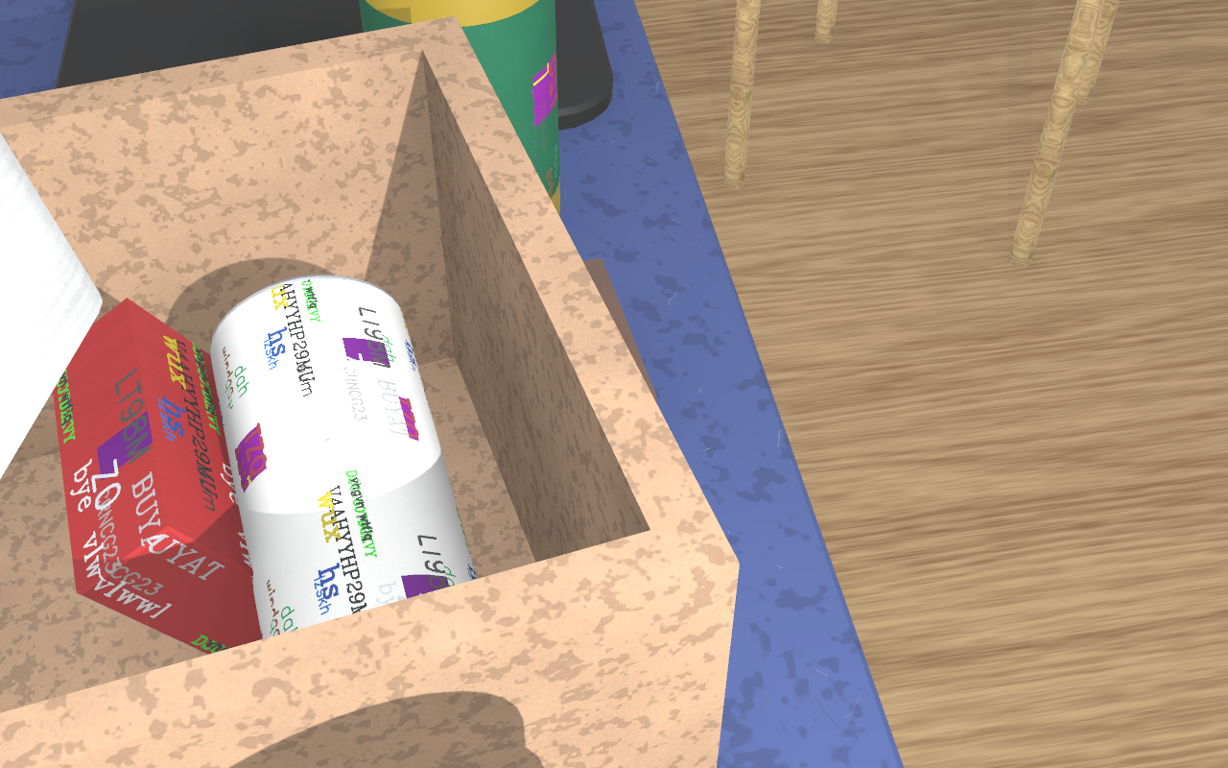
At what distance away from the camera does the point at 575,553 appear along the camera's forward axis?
26.7cm

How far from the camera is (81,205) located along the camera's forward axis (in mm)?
383

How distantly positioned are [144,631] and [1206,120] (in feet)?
6.26

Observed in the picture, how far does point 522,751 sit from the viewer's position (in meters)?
0.29

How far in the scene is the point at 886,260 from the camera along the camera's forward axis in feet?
5.84

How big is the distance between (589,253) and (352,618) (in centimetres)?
27.1

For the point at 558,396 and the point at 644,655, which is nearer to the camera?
the point at 644,655

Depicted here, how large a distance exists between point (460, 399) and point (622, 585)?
0.664 ft

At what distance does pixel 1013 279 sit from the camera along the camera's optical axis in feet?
5.76

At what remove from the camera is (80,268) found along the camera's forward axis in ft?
1.04

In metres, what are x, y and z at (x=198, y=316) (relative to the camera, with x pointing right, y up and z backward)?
(-0.123, 0.020, -0.422)

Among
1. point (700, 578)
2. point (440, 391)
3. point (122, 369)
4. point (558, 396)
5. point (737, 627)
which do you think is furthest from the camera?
point (440, 391)

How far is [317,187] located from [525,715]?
18.7cm

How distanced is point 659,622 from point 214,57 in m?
0.39

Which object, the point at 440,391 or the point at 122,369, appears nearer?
the point at 122,369

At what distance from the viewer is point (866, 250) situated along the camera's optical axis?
1.79 metres

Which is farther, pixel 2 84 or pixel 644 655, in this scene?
pixel 2 84

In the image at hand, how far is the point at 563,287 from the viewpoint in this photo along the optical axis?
1.046 ft

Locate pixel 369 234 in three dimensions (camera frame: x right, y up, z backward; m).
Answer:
(-0.072, 0.044, -0.423)

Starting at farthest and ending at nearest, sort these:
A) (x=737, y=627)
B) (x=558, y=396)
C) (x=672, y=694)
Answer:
(x=737, y=627), (x=558, y=396), (x=672, y=694)

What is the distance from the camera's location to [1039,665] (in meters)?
1.37

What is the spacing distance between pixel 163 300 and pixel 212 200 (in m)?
0.04

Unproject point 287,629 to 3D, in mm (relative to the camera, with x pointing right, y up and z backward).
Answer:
(-74, -56, -325)
